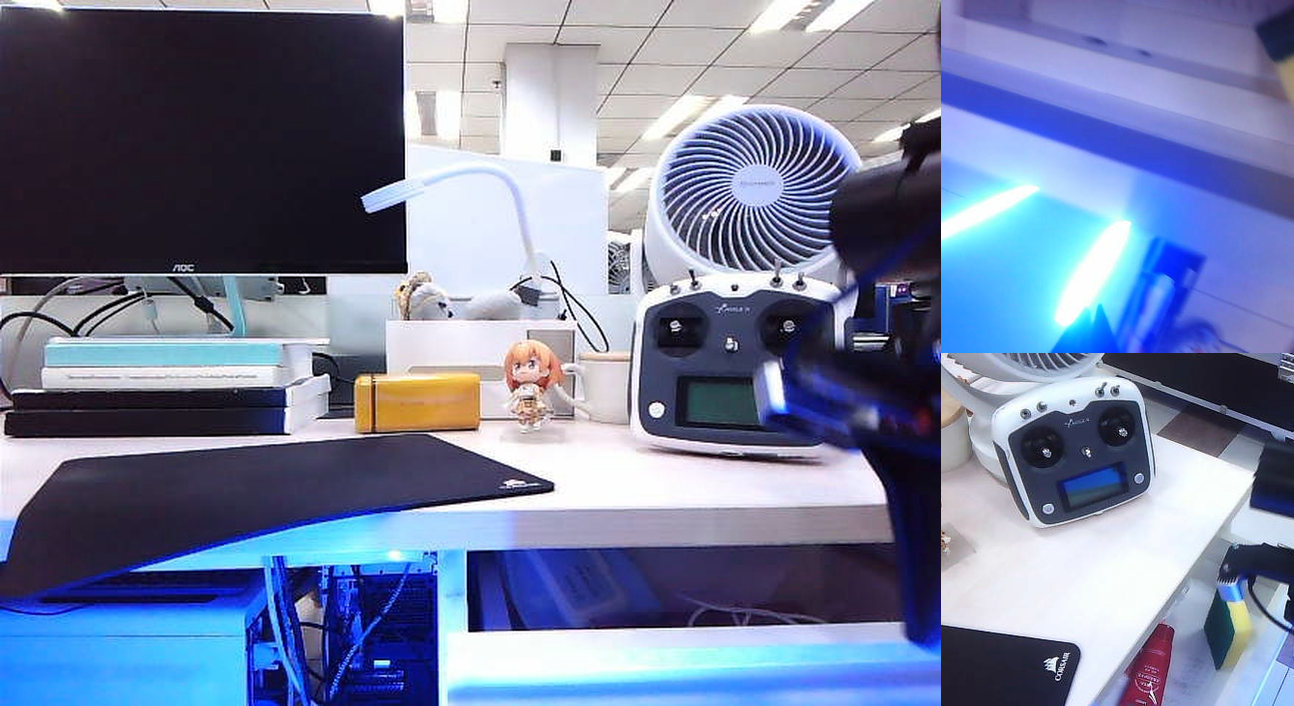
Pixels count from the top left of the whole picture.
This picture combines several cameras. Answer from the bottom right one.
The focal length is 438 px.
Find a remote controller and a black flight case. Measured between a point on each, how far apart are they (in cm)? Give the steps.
Remote controller: pixel (1079, 451), depth ≈ 50.1 cm
Black flight case: pixel (1252, 356), depth ≈ 167.4 cm
Offset across the image ≈ 70.6 cm
Depth offset = 167.4 − 50.1 = 117.3 cm
Straight-line distance = √(offset across the image² + depth offset²) = √(70.6² + 117.3²) = 136.9 cm
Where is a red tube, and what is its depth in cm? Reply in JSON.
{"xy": [1148, 670], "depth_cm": 57.6}
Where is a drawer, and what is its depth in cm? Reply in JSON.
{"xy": [1258, 684], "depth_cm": 46.0}
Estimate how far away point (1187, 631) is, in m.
0.631
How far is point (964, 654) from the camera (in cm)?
43.6
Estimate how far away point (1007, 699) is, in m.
0.407
